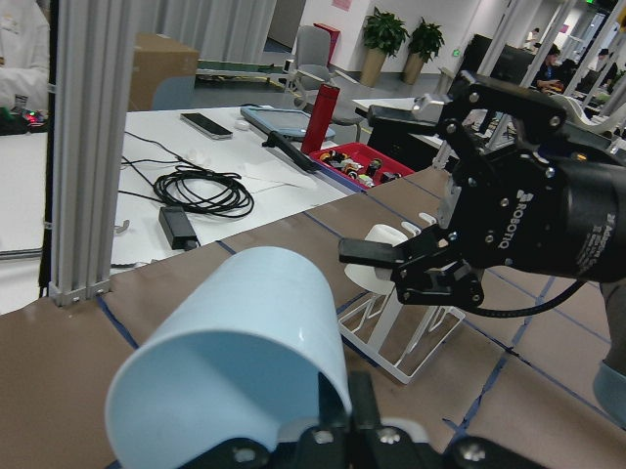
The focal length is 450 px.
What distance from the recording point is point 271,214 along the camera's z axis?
107.2 cm

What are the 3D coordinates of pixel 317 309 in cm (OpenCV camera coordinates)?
(0.1, 2.7, 16.5)

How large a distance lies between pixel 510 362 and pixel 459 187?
58.1 cm

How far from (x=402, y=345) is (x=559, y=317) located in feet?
1.406

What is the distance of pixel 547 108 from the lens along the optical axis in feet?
0.801

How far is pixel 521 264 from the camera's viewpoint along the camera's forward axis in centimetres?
28.7

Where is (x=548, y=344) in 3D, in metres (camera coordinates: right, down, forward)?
(0.425, 0.197, 0.827)

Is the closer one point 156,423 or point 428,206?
point 156,423

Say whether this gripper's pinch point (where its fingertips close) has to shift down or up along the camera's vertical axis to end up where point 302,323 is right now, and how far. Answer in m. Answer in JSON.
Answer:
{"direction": "up", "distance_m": 0.029}

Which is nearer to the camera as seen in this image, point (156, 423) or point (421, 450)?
point (421, 450)

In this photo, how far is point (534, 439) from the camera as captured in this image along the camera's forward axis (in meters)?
0.619

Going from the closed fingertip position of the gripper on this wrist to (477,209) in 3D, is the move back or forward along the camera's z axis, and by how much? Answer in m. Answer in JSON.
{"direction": "forward", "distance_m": 0.116}

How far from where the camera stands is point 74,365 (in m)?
0.500

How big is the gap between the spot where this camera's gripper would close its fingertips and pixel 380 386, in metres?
0.483

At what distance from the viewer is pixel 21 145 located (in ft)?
3.255

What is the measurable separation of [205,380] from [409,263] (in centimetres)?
16.6

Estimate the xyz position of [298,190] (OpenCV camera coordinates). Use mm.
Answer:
(-45, -126, 1227)

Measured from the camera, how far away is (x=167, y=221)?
872mm

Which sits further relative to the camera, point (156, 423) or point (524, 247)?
point (524, 247)

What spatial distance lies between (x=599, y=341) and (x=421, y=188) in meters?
0.594

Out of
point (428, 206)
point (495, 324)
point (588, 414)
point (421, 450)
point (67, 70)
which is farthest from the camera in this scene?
point (428, 206)

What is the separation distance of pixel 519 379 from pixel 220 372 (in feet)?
2.189

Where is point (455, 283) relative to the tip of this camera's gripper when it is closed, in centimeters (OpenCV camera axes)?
(8.2, -2.5, 14.6)

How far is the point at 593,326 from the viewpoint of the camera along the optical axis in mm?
929

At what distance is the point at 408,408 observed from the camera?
0.598m

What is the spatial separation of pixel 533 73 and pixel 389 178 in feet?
2.854

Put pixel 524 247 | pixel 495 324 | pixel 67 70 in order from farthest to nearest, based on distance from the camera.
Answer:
pixel 495 324 > pixel 67 70 > pixel 524 247
